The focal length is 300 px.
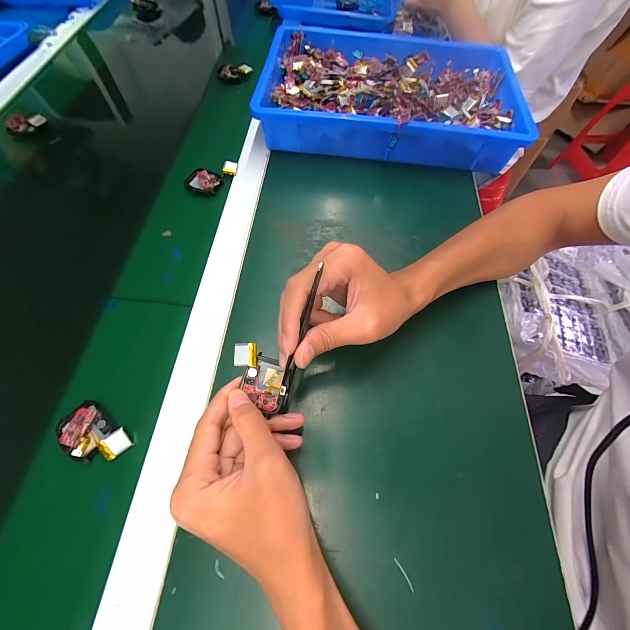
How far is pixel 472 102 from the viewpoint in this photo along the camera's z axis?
0.433m

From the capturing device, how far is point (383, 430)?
27.7cm

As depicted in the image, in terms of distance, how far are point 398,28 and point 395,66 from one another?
28.1 cm

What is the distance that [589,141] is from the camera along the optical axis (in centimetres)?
141.6

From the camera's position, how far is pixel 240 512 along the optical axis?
0.604ft

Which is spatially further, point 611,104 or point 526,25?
point 611,104

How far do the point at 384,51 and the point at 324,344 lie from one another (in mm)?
571

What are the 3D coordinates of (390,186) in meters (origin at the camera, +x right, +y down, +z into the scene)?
(0.109, -0.184, 0.432)

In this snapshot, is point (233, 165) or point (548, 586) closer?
point (548, 586)

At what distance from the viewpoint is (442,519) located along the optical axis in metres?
0.242

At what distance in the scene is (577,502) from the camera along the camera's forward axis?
0.327m

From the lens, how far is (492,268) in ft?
1.037

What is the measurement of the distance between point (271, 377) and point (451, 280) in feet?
0.629

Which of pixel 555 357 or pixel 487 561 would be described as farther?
pixel 555 357

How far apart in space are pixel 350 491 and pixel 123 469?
0.637 feet

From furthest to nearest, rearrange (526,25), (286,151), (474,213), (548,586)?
(526,25) → (286,151) → (474,213) → (548,586)

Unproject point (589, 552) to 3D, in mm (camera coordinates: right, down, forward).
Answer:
(292, 253, 320)

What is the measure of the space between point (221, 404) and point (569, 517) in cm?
39.6

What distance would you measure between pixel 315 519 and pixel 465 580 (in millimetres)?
120

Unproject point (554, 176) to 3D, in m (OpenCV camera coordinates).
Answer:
(1.203, -0.697, 1.513)

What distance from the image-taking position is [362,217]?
0.394 meters

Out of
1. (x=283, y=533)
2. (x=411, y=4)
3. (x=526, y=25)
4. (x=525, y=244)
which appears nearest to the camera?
(x=283, y=533)

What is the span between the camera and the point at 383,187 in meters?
0.431
